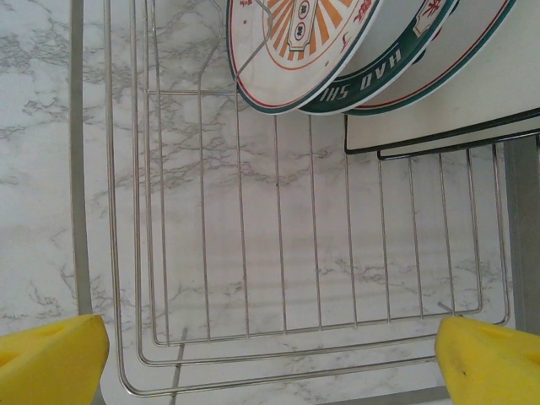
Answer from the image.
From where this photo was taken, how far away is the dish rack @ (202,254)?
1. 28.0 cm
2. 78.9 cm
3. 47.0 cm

1

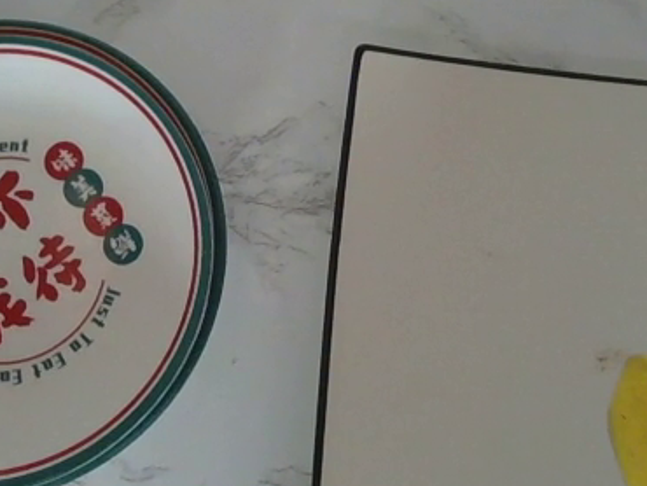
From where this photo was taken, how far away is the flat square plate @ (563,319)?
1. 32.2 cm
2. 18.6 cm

1

